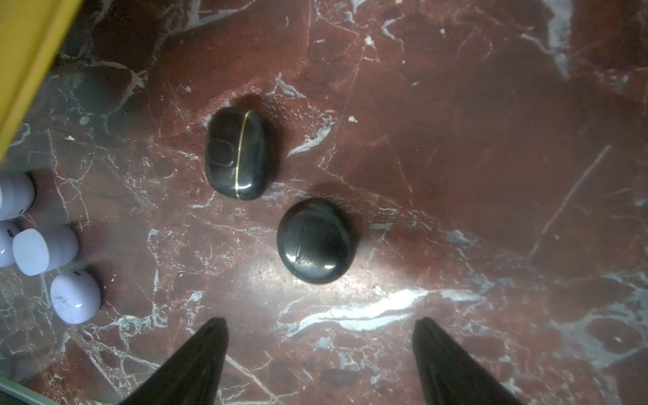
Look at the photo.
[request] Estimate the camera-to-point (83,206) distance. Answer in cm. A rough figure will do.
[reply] around 22 centimetres
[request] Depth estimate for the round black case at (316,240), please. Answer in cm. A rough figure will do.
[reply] around 13 centimetres
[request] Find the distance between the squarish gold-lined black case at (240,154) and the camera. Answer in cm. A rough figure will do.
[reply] around 14 centimetres
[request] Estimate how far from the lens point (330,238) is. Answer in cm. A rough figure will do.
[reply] around 13 centimetres
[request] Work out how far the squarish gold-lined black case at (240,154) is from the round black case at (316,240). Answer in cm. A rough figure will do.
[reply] around 6 centimetres
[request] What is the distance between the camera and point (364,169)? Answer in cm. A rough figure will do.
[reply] around 14 centimetres
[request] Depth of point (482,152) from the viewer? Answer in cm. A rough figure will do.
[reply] around 12 centimetres
